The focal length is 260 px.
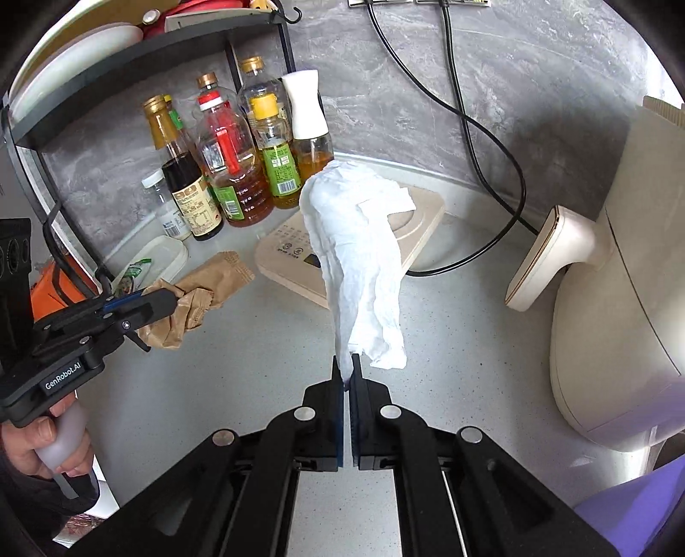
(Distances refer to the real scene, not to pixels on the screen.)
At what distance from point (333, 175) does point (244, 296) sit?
22.3 centimetres

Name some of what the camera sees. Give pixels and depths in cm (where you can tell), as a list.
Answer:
- cream air fryer (621,279)
- white paper wrapper (360,257): 10.7 cm

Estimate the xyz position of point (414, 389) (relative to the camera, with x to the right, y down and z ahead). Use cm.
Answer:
(6.1, 8.1, 20.6)

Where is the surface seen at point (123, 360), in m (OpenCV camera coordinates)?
(-0.294, 0.091, 0.253)

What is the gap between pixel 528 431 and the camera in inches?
6.33

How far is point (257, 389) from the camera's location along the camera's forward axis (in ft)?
0.730

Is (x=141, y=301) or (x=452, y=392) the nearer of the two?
(x=141, y=301)

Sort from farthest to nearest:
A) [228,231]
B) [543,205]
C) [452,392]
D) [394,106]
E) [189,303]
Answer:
[228,231]
[394,106]
[543,205]
[452,392]
[189,303]

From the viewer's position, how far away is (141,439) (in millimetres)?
189

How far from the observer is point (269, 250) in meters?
0.298

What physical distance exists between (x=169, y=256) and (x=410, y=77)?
423 mm

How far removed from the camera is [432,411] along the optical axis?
19.2 centimetres

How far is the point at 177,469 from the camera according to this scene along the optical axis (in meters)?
0.048

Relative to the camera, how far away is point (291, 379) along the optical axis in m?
0.226

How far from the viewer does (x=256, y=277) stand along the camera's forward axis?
1.023ft

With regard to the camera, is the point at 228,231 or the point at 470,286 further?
the point at 228,231

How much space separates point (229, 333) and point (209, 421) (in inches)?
3.89

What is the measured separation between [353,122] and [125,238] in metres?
0.438
